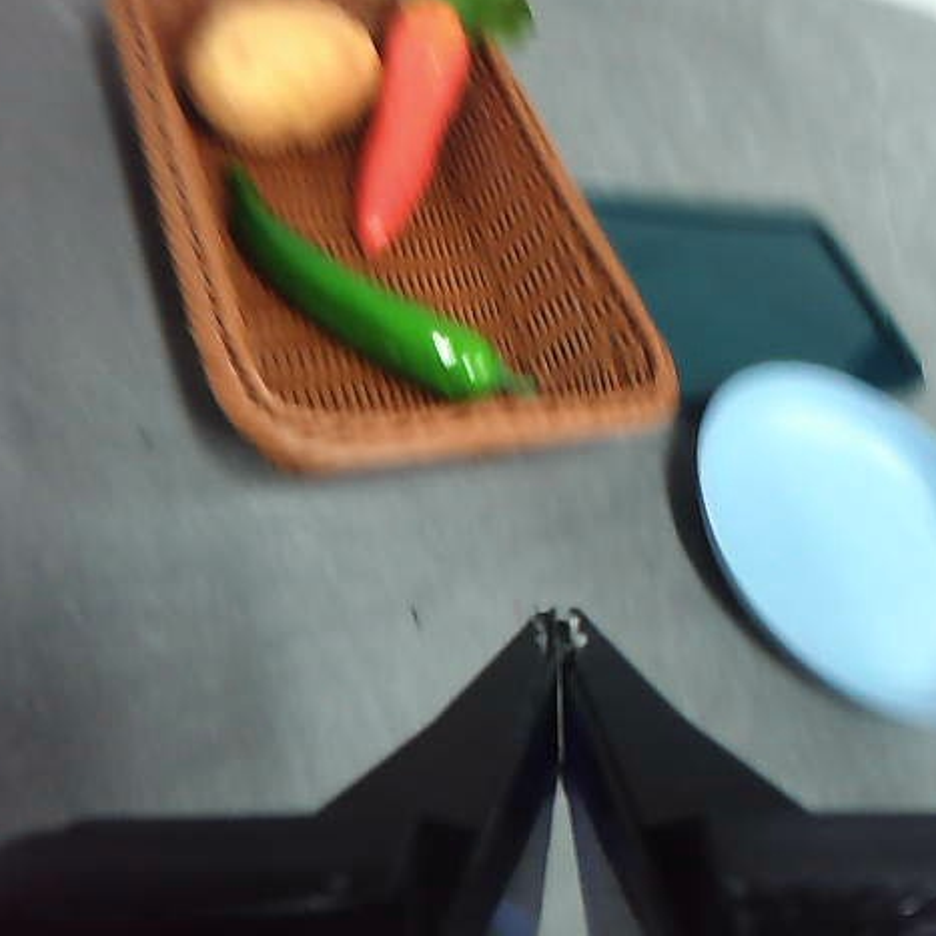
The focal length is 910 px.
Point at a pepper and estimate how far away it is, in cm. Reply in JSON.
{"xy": [405, 335], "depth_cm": 37.2}
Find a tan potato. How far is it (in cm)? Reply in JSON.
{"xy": [279, 65], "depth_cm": 39.8}
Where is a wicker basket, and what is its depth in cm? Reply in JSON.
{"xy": [502, 249], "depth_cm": 45.3}
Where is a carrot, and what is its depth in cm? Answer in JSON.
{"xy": [435, 23], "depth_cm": 45.0}
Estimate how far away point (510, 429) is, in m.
0.336
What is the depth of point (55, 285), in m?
0.358
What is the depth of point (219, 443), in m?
0.352
